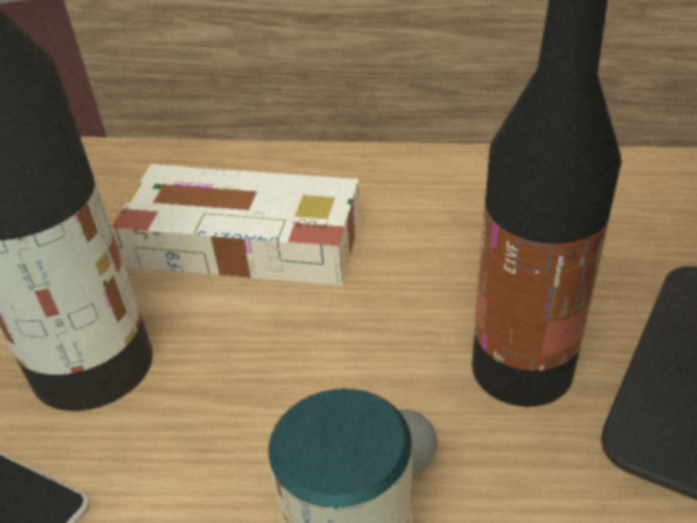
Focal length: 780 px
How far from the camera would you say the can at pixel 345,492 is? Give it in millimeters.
about 373 mm
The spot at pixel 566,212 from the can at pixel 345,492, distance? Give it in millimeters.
about 193 mm
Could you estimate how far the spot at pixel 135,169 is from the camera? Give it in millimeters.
about 789 mm
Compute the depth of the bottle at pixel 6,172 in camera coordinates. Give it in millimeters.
about 437 mm
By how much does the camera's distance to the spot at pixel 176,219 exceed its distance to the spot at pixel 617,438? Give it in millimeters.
about 149 mm
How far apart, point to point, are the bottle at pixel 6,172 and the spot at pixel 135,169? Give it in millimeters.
about 356 mm
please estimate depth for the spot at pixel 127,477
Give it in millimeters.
about 518 mm
